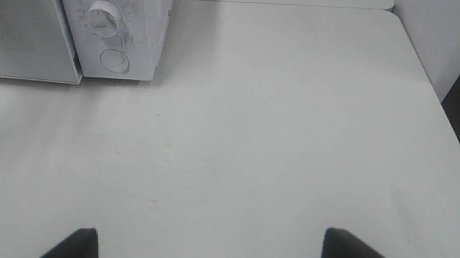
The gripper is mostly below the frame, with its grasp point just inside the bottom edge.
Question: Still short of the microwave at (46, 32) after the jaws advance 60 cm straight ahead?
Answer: no

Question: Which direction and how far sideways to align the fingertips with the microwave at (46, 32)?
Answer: 19.1 cm to the left.

